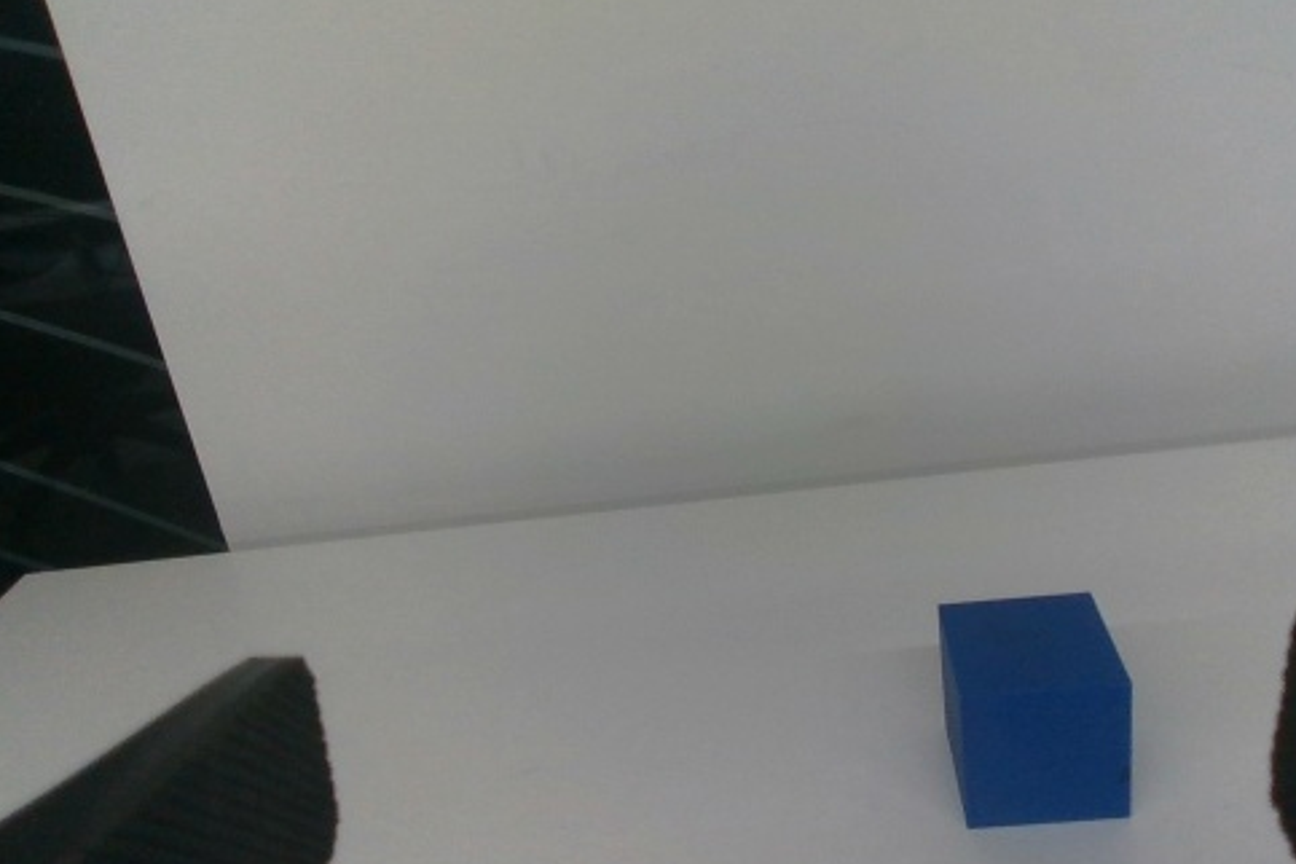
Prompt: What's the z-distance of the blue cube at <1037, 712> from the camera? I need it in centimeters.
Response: 35.3 centimeters

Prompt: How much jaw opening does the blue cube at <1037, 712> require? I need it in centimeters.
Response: 5.3 centimeters

